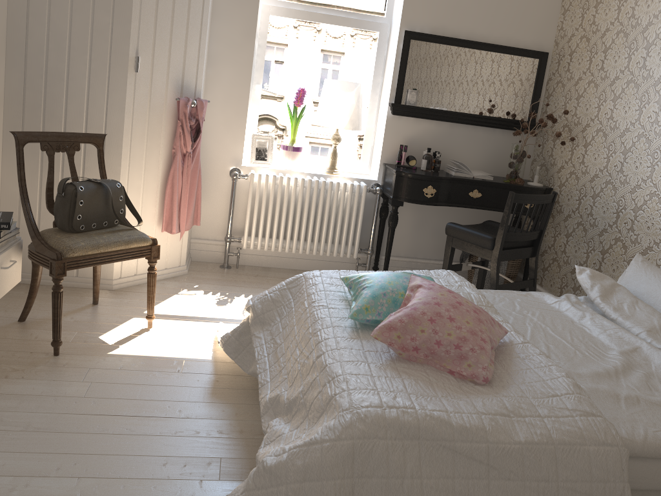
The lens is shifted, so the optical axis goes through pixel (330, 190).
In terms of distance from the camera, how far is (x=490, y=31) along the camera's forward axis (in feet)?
12.9

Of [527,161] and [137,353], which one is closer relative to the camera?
[137,353]

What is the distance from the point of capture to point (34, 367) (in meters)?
2.31

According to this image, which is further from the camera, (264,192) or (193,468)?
(264,192)

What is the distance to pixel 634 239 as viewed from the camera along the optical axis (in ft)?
9.91

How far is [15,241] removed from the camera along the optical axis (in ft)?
8.08

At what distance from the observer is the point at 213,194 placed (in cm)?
387

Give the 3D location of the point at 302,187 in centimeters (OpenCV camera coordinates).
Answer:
(-19, -2, 378)

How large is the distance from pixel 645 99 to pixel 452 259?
4.49 feet

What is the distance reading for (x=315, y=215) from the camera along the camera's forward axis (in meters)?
3.97

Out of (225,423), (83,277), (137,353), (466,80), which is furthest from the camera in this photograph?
(466,80)

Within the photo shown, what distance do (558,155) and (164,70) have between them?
258 cm

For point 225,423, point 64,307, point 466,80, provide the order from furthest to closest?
point 466,80, point 64,307, point 225,423

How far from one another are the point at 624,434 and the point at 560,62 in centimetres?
299

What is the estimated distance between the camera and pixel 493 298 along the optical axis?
2431mm

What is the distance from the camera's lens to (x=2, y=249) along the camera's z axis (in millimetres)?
2327

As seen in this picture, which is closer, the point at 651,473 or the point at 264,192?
the point at 651,473

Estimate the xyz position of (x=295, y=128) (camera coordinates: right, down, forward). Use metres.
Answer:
(-0.24, -0.43, 3.95)

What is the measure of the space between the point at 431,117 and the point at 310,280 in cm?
202

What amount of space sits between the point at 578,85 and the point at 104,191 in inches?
115

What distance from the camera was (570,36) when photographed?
3.83 metres

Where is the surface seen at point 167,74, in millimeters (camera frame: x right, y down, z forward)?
(-930, -662, 3250)

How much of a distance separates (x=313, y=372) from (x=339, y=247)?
2283mm
